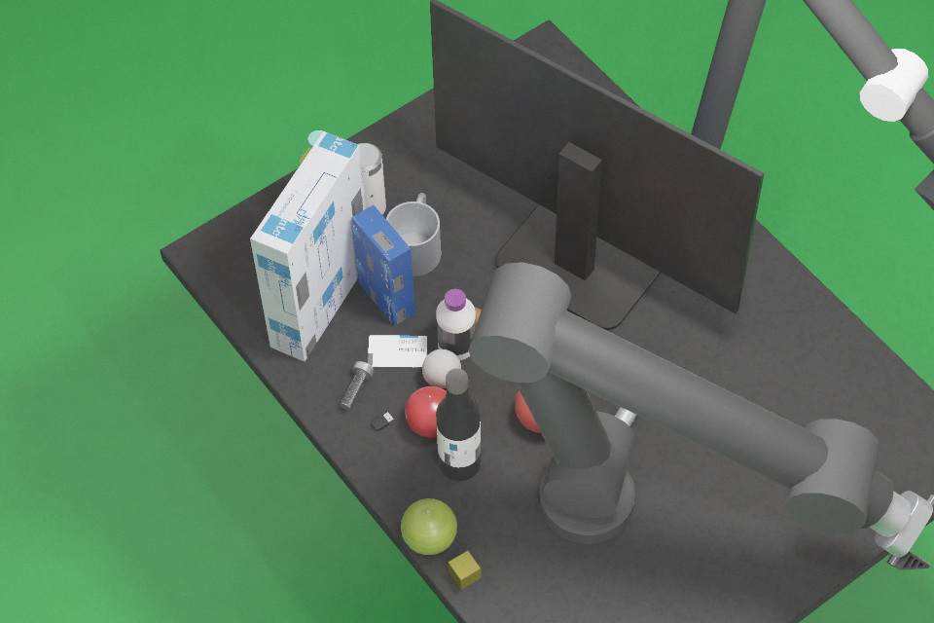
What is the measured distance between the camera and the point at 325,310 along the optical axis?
2.840m

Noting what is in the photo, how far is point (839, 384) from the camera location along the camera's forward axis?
2808 millimetres

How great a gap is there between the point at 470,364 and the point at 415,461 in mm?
178

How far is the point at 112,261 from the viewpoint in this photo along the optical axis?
149.51 inches

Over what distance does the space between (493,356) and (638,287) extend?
598 millimetres

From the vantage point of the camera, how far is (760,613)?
261.6 centimetres

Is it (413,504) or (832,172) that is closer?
(413,504)

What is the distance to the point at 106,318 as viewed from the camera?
3.725 m

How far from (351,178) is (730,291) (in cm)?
55.5

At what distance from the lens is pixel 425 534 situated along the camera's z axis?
2.618 meters

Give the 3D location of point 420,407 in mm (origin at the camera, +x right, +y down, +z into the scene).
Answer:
(-65, 134, 2724)

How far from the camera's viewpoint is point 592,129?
8.694ft

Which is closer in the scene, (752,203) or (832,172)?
(752,203)

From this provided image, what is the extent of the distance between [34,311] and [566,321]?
1681 millimetres

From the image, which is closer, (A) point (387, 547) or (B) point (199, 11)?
(A) point (387, 547)

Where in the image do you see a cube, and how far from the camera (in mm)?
[464, 569], 2622 mm

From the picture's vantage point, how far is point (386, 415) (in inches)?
109.64

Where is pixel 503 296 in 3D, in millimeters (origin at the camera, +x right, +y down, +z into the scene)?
(44, -18, 2339)

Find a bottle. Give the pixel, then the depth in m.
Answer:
(458, 429), 2.613 m
